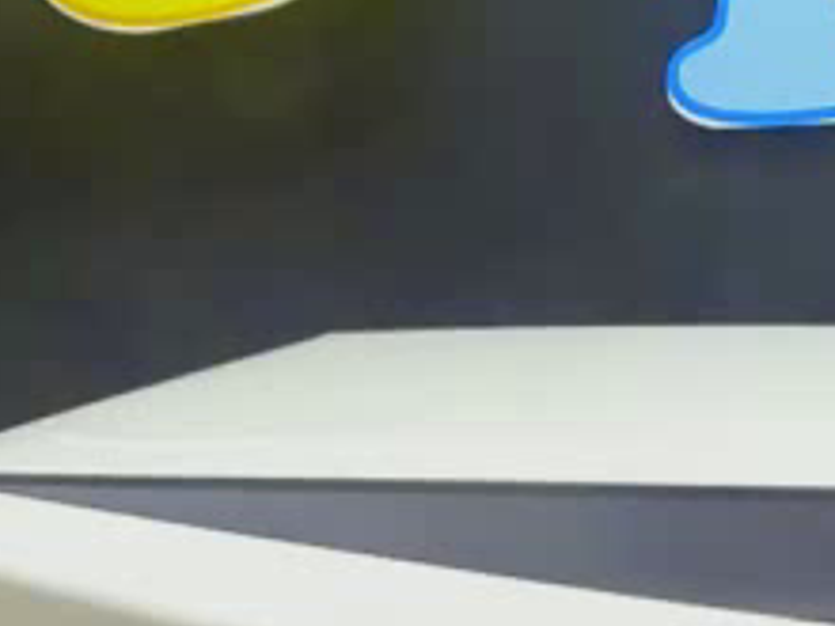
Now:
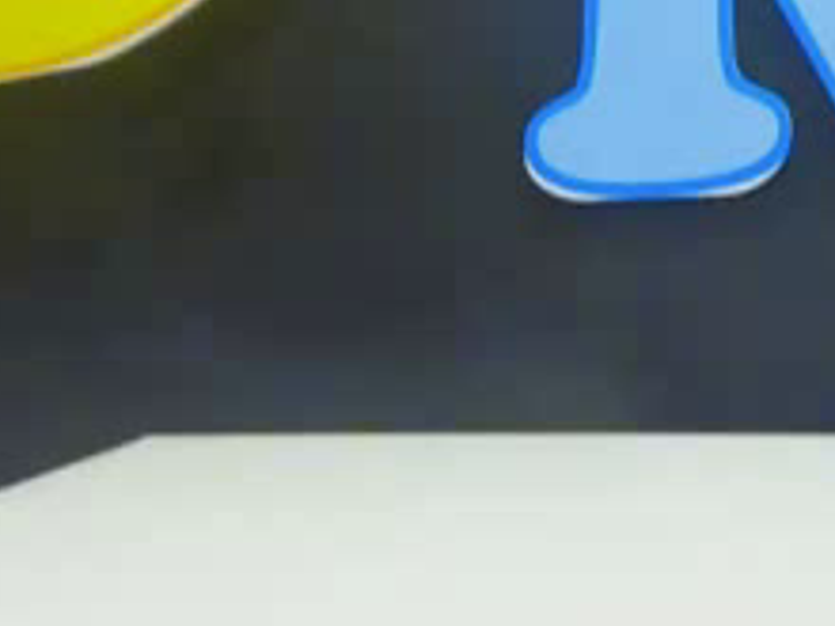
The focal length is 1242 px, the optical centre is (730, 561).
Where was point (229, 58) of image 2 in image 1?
[384, 5]
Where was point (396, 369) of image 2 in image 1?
[551, 285]
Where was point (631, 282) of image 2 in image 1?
[768, 203]
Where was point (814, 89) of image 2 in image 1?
out of view
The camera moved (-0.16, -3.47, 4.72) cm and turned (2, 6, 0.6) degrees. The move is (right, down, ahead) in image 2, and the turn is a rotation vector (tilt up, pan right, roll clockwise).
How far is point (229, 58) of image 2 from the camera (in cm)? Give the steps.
In image 1: (384, 5)
Lens distortion: too large to triangulate
Estimated depth ≈ 48.4 cm
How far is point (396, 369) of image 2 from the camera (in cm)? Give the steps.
In image 1: (551, 285)
Lens distortion: too large to triangulate
Estimated depth ≈ 52.2 cm
